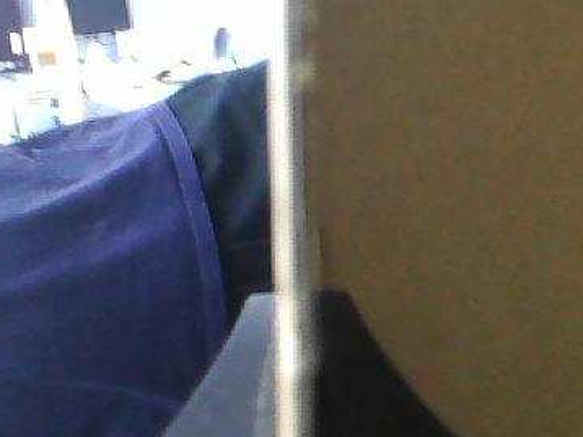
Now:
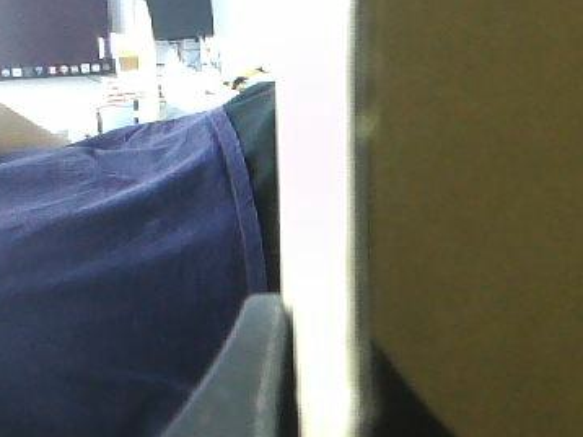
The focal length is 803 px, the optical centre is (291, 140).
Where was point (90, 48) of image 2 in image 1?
[2, 44]
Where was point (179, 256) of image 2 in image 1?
[130, 256]
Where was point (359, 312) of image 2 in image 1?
moved
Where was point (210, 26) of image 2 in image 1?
[127, 19]
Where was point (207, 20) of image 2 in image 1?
[123, 12]
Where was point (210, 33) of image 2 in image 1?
[127, 26]
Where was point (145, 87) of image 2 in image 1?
[66, 83]
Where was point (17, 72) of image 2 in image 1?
out of view
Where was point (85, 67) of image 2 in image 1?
out of view
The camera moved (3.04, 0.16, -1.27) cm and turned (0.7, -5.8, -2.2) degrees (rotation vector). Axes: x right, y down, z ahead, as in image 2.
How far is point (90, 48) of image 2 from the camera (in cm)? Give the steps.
In image 1: (2, 44)
Lens distortion: small
Corrected for the turn = (2, 44) rotated by (-0.7, 5.8, 2.2) degrees = (95, 48)
Shift in x = 95 − 90 = 5 px, too small to triangulate
Estimated depth ≈ 447.6 cm
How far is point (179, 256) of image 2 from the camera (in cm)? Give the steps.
In image 1: (130, 256)
Lens distortion: small
Corrected for the turn = (130, 256) rotated by (-0.7, 5.8, 2.2) degrees = (208, 260)
Shift in x = 208 − 179 = 29 px
Pixels from centre = 208 − 291 = -83 px
Depth = (focal length × move right − pixels from centre × move ahead) ÷ shift = (803 × 3.04 − (-83) × (-1.27)) ÷ 29 = (2441.12 − 105.41) ÷ 29 = 2335.71 ÷ 29 = 80.5 cm
